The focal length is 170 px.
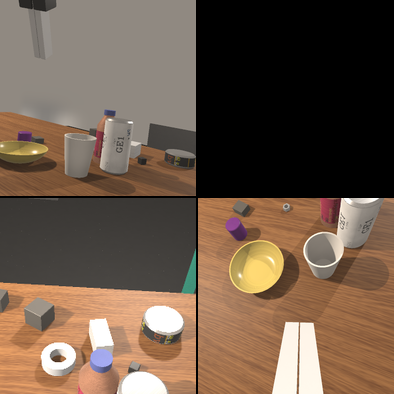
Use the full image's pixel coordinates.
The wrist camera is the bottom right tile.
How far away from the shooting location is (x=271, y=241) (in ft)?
1.35

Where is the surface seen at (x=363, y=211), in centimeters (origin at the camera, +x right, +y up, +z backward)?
(10.5, 13.2, -26.8)

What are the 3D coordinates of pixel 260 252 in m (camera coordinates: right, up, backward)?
(-0.085, 0.105, -0.397)

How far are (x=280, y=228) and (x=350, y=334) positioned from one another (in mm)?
295

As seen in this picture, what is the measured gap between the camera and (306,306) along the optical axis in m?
0.35

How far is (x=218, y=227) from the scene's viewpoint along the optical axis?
45.1 cm

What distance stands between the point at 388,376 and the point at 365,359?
0.04m

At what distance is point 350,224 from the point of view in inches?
11.93

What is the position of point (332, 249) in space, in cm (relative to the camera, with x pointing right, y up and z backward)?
(7.1, 9.1, -33.1)

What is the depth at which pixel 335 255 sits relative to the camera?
33.4cm

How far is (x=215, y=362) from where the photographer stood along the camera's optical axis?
1.154 ft

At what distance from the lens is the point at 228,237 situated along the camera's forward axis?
43.6cm

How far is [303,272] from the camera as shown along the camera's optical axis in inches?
14.78

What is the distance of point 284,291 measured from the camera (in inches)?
14.60

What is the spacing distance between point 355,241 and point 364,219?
0.203 ft

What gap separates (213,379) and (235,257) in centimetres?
27.0
